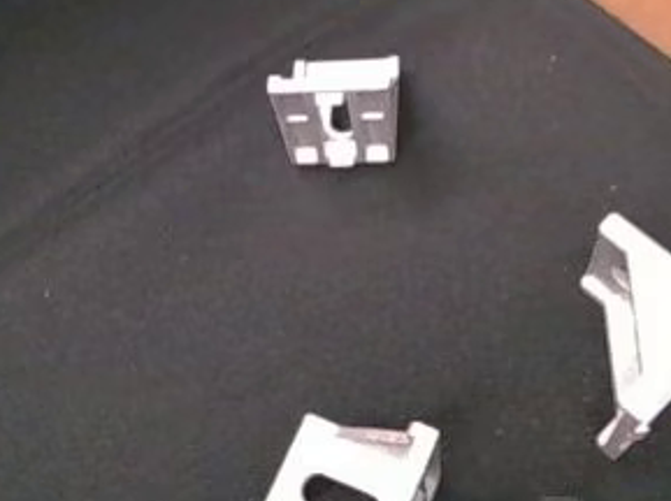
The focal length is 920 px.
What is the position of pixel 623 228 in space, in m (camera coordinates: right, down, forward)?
(0.073, -0.006, 0.236)

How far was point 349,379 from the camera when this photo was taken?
262 millimetres

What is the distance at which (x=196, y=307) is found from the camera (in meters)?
0.28

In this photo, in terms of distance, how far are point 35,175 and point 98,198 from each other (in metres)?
0.03

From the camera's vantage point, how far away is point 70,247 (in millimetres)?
291

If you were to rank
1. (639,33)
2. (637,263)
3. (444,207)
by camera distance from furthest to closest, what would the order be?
(639,33) > (444,207) > (637,263)

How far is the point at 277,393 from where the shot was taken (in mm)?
262

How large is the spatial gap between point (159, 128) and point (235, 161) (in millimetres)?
31

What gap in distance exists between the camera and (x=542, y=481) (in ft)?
0.80

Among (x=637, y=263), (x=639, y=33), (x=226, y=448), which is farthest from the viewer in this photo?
(x=639, y=33)

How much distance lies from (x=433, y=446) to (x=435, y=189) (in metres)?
0.09

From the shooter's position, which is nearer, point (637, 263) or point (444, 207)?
point (637, 263)

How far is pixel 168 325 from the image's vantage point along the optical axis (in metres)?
0.28

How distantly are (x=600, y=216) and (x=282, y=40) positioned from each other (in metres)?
0.12

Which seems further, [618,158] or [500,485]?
[618,158]

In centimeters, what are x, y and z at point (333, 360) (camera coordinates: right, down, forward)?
(-0.1, 3.2, 26.5)

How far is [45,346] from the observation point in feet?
0.90

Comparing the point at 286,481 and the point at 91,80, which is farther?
the point at 91,80

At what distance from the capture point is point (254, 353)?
0.27 m

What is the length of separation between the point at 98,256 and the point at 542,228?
0.14m

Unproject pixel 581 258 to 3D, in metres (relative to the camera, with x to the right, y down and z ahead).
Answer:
(0.072, 0.002, 0.272)

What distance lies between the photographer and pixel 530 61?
30.6 cm

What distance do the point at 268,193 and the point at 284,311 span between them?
0.04 metres
